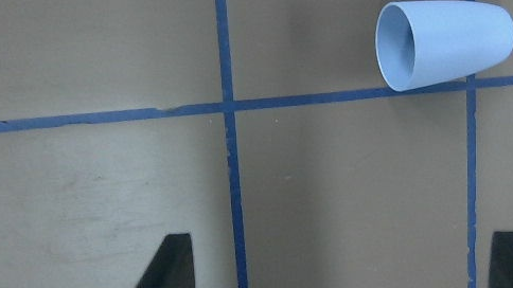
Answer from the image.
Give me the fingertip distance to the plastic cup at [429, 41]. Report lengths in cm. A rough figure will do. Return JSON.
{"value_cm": 28}
